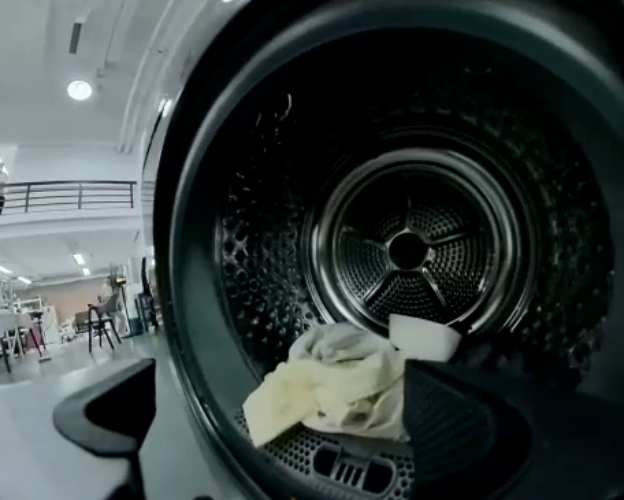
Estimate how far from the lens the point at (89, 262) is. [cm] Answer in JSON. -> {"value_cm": 340.8}
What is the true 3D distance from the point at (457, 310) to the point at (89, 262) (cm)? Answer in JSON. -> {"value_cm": 667.8}
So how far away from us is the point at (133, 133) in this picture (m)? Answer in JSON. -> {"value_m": 3.617}
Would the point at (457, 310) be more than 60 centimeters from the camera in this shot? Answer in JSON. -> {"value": false}
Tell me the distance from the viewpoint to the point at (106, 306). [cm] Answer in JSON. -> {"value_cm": 228.5}
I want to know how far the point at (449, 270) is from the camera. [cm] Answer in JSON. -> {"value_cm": 44.6}
